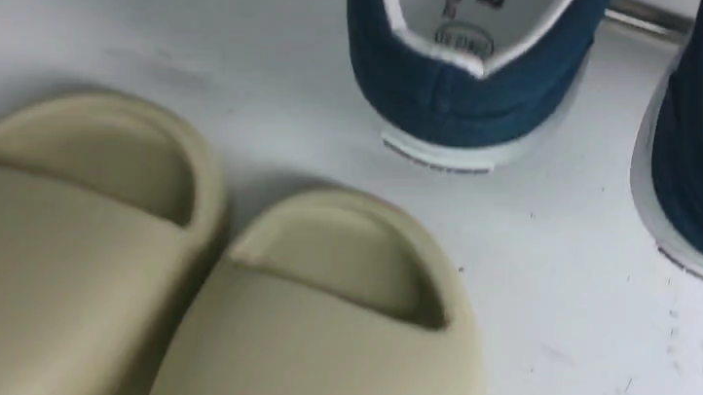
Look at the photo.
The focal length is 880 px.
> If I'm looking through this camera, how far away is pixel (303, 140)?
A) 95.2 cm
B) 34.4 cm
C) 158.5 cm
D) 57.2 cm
B
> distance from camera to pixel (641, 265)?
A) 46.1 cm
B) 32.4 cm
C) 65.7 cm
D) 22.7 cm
B
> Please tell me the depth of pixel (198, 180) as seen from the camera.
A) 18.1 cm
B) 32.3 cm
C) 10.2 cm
B
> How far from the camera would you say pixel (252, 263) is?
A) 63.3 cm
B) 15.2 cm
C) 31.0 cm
C
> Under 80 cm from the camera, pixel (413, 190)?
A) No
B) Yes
B
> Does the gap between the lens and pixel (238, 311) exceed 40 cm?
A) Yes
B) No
B
